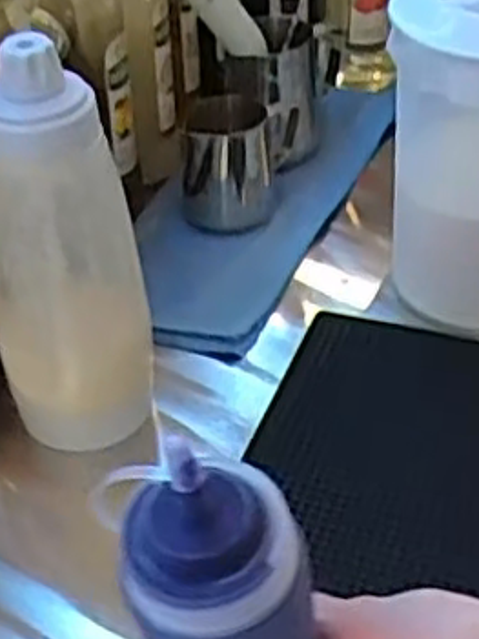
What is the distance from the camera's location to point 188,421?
3.865ft

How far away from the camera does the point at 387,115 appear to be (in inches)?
39.10

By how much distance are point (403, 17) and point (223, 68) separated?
0.299m

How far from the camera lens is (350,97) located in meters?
1.025

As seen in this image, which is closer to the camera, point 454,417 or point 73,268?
point 73,268

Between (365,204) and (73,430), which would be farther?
(365,204)

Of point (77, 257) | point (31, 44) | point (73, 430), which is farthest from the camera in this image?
point (73, 430)

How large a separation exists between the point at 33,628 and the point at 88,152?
572 mm

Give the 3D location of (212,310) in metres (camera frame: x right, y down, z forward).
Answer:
(-0.021, -0.007, 0.804)

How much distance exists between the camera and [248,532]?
343 millimetres

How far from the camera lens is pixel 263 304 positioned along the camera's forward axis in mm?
811

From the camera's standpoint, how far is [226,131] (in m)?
0.884

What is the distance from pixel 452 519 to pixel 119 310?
0.309 metres

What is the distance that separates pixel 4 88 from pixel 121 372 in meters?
0.202

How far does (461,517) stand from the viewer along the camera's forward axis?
2.631 ft

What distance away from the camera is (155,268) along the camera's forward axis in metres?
0.827

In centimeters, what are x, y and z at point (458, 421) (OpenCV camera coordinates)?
(15.3, 7.2, 77.3)

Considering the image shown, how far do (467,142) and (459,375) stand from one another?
16.1cm

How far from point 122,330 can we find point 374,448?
226mm

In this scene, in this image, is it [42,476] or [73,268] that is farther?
[42,476]

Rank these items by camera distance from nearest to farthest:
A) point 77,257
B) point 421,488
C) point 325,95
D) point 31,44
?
1. point 31,44
2. point 77,257
3. point 421,488
4. point 325,95

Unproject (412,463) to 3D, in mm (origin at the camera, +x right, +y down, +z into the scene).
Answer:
(125, 105, 794)

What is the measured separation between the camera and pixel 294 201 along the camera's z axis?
0.943 metres
